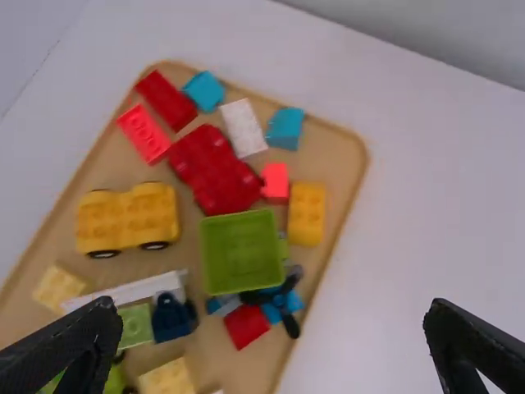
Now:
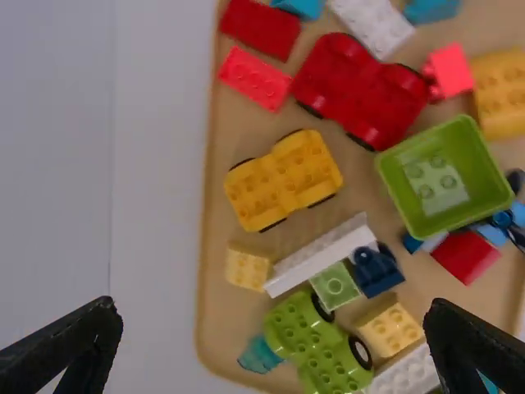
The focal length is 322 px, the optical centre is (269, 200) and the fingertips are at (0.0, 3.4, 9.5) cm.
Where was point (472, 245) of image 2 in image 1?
[255, 318]
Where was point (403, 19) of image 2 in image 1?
[263, 138]
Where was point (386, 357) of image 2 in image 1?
out of view
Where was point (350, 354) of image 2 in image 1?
out of view
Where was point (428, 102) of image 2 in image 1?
[260, 198]
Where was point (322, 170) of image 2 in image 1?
[163, 219]
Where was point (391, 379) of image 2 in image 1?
out of view
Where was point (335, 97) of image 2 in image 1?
[197, 170]
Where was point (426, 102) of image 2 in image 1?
[258, 197]
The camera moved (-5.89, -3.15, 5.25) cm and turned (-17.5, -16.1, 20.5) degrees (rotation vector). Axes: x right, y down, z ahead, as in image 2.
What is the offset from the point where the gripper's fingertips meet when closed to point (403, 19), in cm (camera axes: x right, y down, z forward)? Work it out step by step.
Same point in image 1: (263, 138)
Lens distortion: small
Without the rotation = (263, 138) rotated by (17.5, 16.1, -20.5) degrees = (314, 14)
Parallax in x = 314 − 403 = -89 px
Pixels from centre = 314 − 269 = 45 px
Depth = (focal length × move right − pixels from centre × move ahead) ÷ parallax = (322 × (-5.89) − 45 × 5.25) ÷ (-89) = (-1896.58 − 236.25) ÷ (-89) = -2132.83 ÷ (-89) = 24.0 cm
Right of the camera ≈ 10.1 cm
Down from the camera ≈ -13.7 cm
From the fingertips = (right, down, depth) − fingertips = (10.1, -13.7, 24.0) − (0.0, 3.4, 9.5) = (10.1, -17.1, 14.5) cm
Between the fingers? no
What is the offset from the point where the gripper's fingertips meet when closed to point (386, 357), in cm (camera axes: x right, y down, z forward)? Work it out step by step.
Same point in image 1: out of view, so can't triangulate
Depth ≈ 26.9 cm
Right of the camera ≈ 9.9 cm
Down from the camera ≈ 13.3 cm
From the fingertips = (right, down, depth) − fingertips = (9.9, 13.3, 26.9) − (0.0, 3.4, 9.5) = (9.9, 9.9, 17.4) cm
Between the fingers? no
